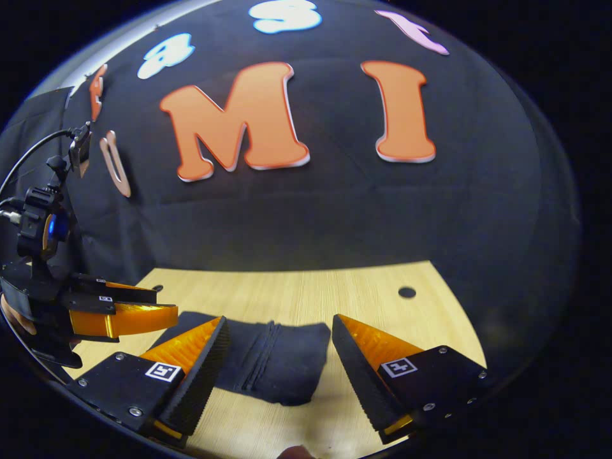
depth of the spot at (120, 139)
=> Its depth is about 39.7 centimetres.
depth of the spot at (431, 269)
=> Its depth is about 57.5 centimetres.
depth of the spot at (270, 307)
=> Its depth is about 51.4 centimetres.
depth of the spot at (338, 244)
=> Its depth is about 59.3 centimetres.
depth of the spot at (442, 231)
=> Its depth is about 54.7 centimetres.
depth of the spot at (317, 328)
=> Its depth is about 38.5 centimetres.
